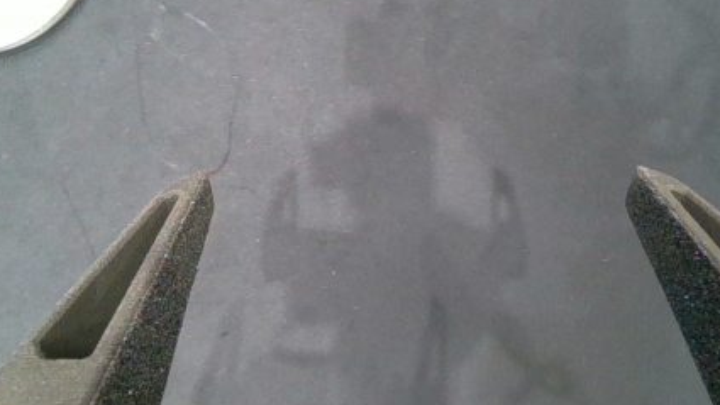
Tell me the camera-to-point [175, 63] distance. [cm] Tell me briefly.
26.5 centimeters.

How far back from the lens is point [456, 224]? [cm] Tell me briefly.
Estimated at 27.0 centimeters.

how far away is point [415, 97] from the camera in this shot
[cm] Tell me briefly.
26.2 centimeters from the camera.

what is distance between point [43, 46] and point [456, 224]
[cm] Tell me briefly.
Looks like 21.6 centimeters.

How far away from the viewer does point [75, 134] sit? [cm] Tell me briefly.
I'd say 27.2 centimeters.

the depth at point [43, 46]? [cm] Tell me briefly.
Estimated at 26.7 centimeters.

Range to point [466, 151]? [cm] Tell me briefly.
26.5 centimeters from the camera.

